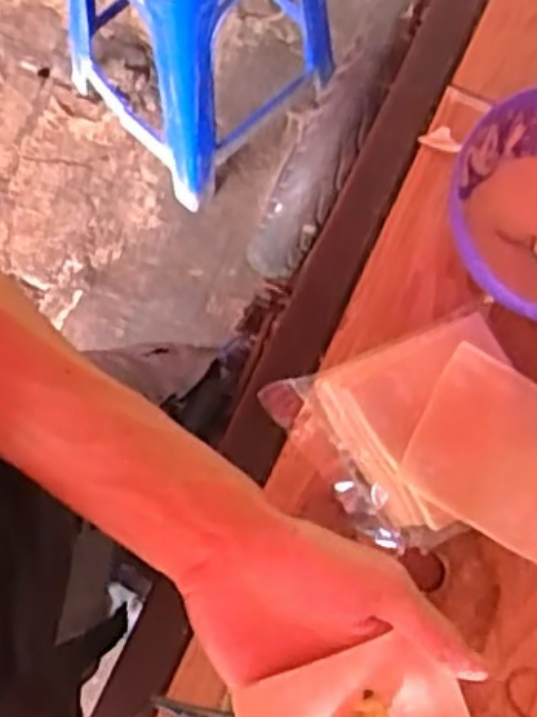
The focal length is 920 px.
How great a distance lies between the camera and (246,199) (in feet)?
4.995

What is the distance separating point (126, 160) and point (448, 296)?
100.2 cm

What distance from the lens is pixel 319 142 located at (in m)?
1.115

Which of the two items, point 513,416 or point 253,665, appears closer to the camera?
point 253,665

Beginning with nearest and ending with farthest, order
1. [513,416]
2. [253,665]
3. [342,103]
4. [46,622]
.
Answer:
[253,665], [46,622], [513,416], [342,103]

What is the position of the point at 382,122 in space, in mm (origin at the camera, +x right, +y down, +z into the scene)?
(82, -172, 671)

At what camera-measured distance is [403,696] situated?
0.430m

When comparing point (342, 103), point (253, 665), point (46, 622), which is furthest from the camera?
point (342, 103)

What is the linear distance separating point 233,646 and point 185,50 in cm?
94.6

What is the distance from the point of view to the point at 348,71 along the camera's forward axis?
110.7 centimetres

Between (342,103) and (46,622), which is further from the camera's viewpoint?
(342,103)

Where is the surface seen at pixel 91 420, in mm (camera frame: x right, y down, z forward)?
(-79, 28, 402)

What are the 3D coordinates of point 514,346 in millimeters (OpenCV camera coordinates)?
(162, -8, 617)

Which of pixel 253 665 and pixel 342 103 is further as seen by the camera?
pixel 342 103

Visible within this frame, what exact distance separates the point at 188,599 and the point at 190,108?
99.1 cm

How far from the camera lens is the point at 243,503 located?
1.352 ft

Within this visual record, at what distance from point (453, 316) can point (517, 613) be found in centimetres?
19.3

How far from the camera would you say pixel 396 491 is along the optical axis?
0.557m

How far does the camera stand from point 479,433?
0.571 meters

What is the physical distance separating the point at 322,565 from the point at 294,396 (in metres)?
0.200

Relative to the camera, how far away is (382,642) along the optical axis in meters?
0.419

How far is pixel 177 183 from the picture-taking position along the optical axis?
144.0cm

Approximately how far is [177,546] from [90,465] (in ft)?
0.177
